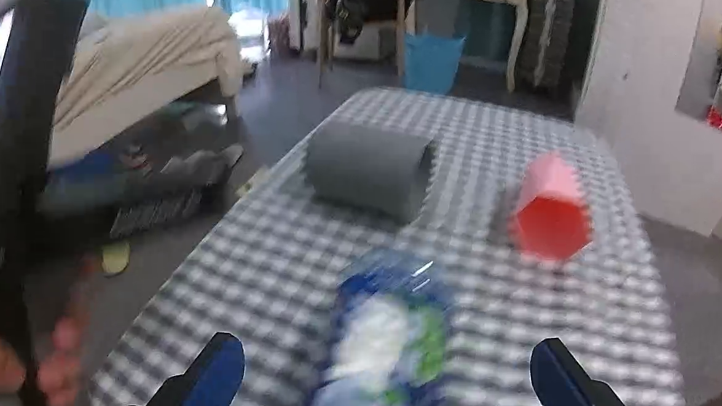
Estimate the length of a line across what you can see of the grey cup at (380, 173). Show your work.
Real size ~ 11.5 cm
Edges: (305, 157), (430, 184)
Size in the image = sqrt((430 - 305)**2 + (184 - 157)**2) = 128 px
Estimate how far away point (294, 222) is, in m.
0.318
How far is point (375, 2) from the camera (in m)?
1.584
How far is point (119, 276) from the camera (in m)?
0.889
